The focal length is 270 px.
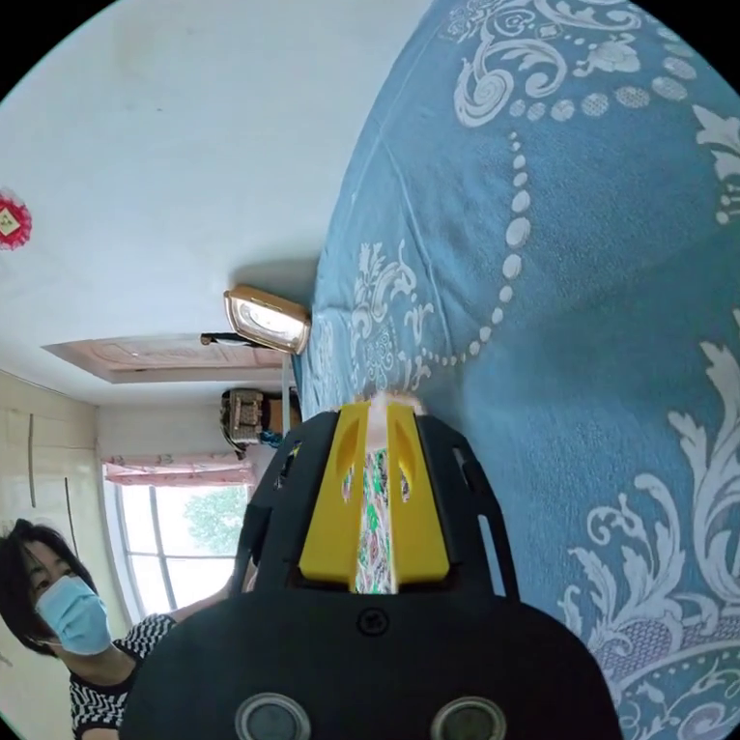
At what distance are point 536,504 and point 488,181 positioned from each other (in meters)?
0.23

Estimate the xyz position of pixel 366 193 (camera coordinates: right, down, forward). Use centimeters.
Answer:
(-0.8, -32.7, 45.1)

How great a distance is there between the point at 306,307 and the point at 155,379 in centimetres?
213.1

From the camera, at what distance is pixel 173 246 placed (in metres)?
0.76

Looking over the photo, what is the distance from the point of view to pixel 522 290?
154 millimetres

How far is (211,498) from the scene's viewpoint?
311.1cm

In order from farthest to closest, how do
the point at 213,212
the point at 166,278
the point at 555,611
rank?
1. the point at 166,278
2. the point at 213,212
3. the point at 555,611

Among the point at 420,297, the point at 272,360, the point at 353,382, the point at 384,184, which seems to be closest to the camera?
the point at 420,297

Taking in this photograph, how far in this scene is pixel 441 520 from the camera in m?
0.07

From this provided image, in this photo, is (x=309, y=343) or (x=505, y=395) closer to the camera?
(x=505, y=395)

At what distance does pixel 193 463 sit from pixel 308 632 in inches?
152.28

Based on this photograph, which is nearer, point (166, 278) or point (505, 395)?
point (505, 395)

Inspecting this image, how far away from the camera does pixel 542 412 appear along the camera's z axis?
0.14 m

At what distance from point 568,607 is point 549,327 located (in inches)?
6.33

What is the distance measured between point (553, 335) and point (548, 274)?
1.43 inches

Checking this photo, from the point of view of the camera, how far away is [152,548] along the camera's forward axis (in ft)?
8.65

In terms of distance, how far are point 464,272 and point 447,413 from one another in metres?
0.12

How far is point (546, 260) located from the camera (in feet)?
0.44

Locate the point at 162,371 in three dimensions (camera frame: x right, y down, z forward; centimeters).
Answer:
(-201.4, -5.8, 220.6)

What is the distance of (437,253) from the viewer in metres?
0.25

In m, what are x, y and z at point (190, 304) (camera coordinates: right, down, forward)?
(-0.845, -0.335, 1.123)

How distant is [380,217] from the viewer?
39.6 cm

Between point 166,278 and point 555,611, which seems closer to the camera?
point 555,611
